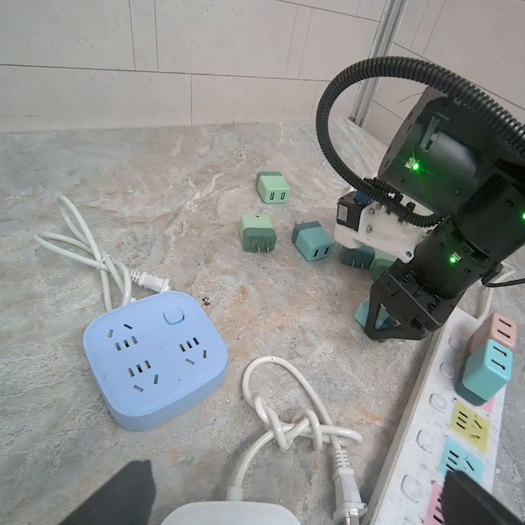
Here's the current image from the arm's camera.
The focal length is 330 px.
To come in line with the gripper, the long white power strip has to travel across the image to the left.
The correct sideways move for the gripper to avoid the blue square socket block seen at (x=488, y=367) is to the left.
